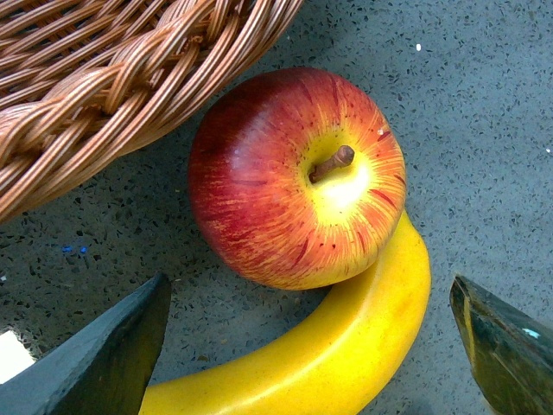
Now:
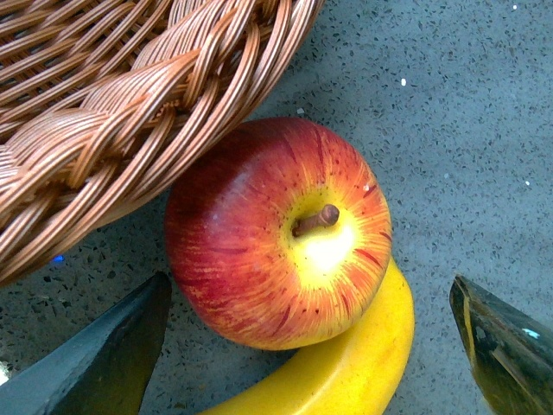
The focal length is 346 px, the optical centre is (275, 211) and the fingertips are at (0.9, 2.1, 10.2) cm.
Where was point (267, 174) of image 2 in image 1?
[285, 112]
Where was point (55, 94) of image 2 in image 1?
[85, 53]
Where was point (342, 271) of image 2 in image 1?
[358, 209]
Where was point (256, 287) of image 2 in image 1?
[275, 218]
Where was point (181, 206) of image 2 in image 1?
[204, 146]
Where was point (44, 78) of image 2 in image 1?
[75, 38]
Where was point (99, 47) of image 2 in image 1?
[125, 9]
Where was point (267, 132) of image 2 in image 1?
[284, 77]
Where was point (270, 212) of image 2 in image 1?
[288, 149]
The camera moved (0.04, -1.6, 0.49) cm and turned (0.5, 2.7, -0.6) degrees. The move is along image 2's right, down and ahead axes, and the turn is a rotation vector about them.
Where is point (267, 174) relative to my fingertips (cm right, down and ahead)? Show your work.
Match in image 1: (285, 112)
Lens distortion: small
With the camera's turn undone = (285, 112) rotated by (-0.5, -2.7, 0.6) degrees = (270, 115)
Parallax in y = 115 - 174 = -59 px
Pixels from centre = 115 - 211 = -96 px
Depth = (focal length × move down - pixels from centre × move ahead) / parallax = (346 × (-1.6) - (-96) × 0.49) / (-59) = (-553.6 - (-47.04)) / (-59) = -506.56 / (-59) = 8.6 cm
Right of the camera = (x - centre x) × depth / focal length = (267 - 275) × 8.6 / 346 = -0.2 cm
Down from the camera = (y - centre y) × depth / focal length = (174 - 211) × 8.6 / 346 = -0.9 cm
Offset = (right, down, depth) - fingertips = (-0.2, -0.9, 8.6) - (0.9, 2.1, 10.2) = (-1.1, -3.0, -1.6) cm
Between the fingers? no
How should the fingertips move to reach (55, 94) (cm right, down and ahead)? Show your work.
Match in image 1: (85, 53)
Lens distortion: small
With the camera's turn undone = (85, 53) rotated by (-0.5, -2.7, 0.6) degrees = (66, 50)
Parallax in y = 50 - 94 = -44 px
Pixels from centre = 50 - 211 = -161 px
Depth = (focal length × move down - pixels from centre × move ahead) / parallax = (346 × (-1.6) - (-161) × 0.49) / (-44) = (-553.6 - (-78.89)) / (-44) = -474.71 / (-44) = 10.8 cm
Right of the camera = (x - centre x) × depth / focal length = (55 - 275) × 10.8 / 346 = -6.9 cm
Down from the camera = (y - centre y) × depth / focal length = (94 - 211) × 10.8 / 346 = -3.7 cm
Offset = (right, down, depth) - fingertips = (-6.9, -3.7, 10.8) - (0.9, 2.1, 10.2) = (-7.8, -5.8, 0.6) cm
Between the fingers? no
